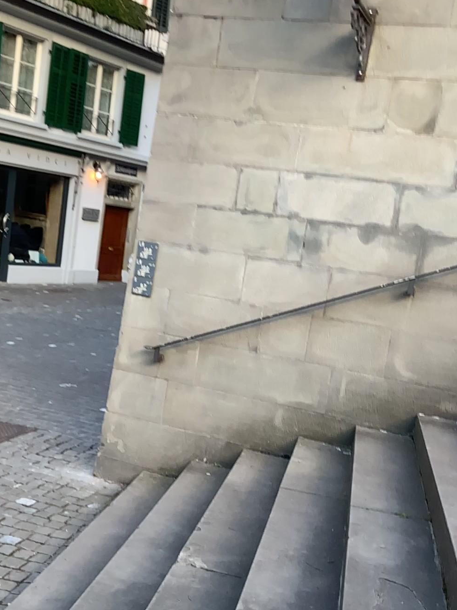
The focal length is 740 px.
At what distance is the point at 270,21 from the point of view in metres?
4.54

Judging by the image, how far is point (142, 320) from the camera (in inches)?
192

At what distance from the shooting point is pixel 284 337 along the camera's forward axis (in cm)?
455

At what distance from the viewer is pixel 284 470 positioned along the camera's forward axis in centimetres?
403

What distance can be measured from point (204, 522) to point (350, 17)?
295cm

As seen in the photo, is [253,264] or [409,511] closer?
[409,511]

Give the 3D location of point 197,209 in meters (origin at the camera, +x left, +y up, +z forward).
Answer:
(0.20, 0.61, 4.74)

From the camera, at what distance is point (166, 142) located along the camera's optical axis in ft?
15.8

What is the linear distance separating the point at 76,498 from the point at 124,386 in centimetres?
79

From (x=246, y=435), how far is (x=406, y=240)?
5.07ft

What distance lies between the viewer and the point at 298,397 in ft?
14.9

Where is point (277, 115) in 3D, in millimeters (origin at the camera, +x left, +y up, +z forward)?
(-301, 1159, 4535)

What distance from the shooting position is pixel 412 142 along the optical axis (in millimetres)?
4248

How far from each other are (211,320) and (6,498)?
5.27 feet

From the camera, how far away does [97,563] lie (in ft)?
11.2

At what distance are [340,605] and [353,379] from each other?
2257 mm

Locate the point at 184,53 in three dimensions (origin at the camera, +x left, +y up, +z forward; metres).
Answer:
(0.28, 1.61, 4.74)

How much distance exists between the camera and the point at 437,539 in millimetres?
2666

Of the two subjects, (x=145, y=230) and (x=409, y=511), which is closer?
(x=409, y=511)

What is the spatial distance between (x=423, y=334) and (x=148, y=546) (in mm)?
1954
